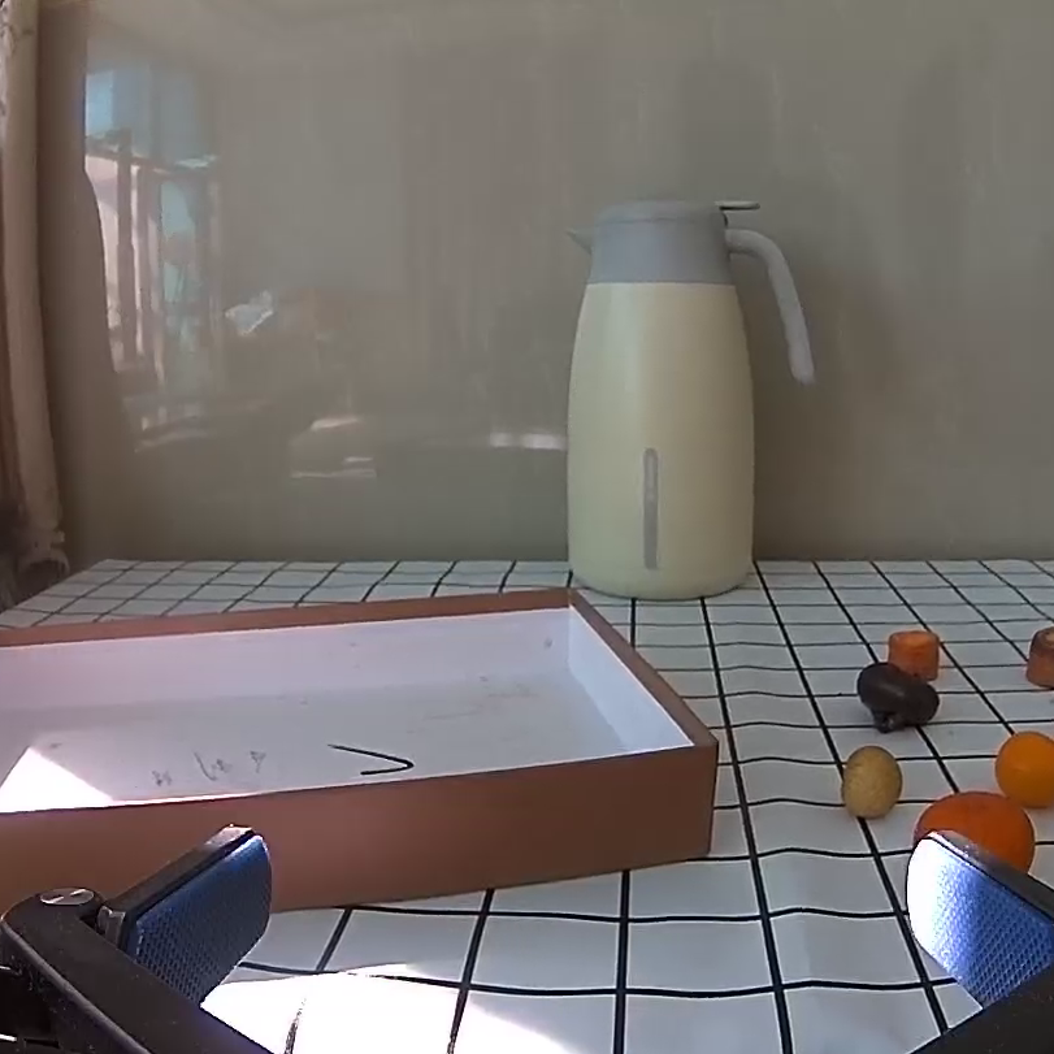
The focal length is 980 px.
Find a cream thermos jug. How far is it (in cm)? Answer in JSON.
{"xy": [662, 384], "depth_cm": 62.6}
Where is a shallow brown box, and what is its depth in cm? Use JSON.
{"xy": [432, 747], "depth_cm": 43.7}
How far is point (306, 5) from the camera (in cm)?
68.8
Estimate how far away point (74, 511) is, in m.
0.817
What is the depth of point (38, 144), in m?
0.723
